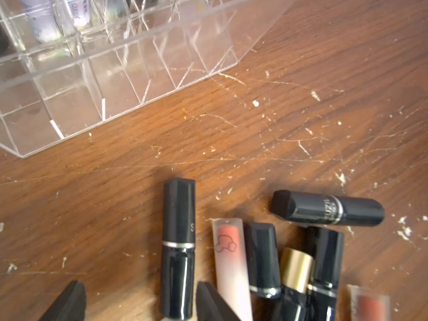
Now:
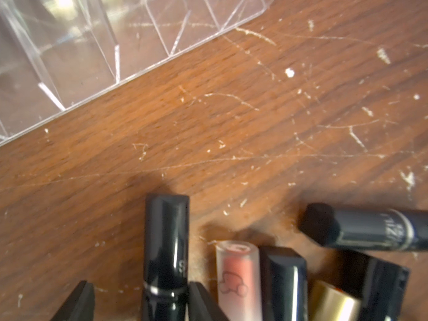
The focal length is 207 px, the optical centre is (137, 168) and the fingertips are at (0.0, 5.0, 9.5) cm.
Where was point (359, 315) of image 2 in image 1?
[314, 270]
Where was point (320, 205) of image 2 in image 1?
[282, 191]
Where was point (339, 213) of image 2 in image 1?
[294, 194]
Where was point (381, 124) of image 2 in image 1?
[319, 140]
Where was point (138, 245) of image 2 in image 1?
[156, 220]
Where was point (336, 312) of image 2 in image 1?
[299, 267]
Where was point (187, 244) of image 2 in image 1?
[194, 214]
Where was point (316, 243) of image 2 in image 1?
[281, 218]
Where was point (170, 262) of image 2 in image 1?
[184, 224]
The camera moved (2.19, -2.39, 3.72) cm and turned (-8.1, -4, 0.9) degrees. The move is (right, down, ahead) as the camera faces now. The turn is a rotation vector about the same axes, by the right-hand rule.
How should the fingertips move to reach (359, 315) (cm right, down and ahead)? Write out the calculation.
In image 1: (314, 270)
Lens distortion: small
Without the rotation = (314, 270) rotated by (8.1, 4, -0.9) degrees = (331, 238)
Disparity in y = 238 - 315 = -77 px
Pixels from centre = 238 - 168 = 70 px
Depth = (focal length * move down - pixels from centre * move ahead) / disparity = (207 * (-2.39) - 70 * 3.72) / (-77) = (-494.73 - 260.4) / (-77) = -755.13 / (-77) = 9.8 cm
Right of the camera ≈ 10.6 cm
Down from the camera ≈ 6.5 cm
Offset = (right, down, depth) - fingertips = (10.6, 6.5, 9.8) - (0.0, 5.0, 9.5) = (10.6, 1.5, 0.3) cm
Between the fingers? no
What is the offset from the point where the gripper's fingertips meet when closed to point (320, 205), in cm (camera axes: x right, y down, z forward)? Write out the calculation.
In image 1: (282, 191)
Lens distortion: small
Without the rotation = (282, 191) rotated by (8.1, 4, -0.9) degrees = (304, 160)
Disparity in y = 160 - 205 = -45 px
Pixels from centre = 160 - 168 = -8 px
Depth = (focal length * move down - pixels from centre * move ahead) / disparity = (207 * (-2.39) - (-8) * 3.72) / (-45) = (-494.73 - (-29.76)) / (-45) = -464.97 / (-45) = 10.3 cm
Right of the camera = (x - centre x) * depth / focal length = (320 - 137) * 10.3 / 207 = 9.1 cm
Down from the camera = (y - centre y) * depth / focal length = (205 - 168) * 10.3 / 207 = 1.8 cm
Offset = (right, down, depth) - fingertips = (9.1, 1.8, 10.3) - (0.0, 5.0, 9.5) = (9.1, -3.2, 0.8) cm
Between the fingers? no
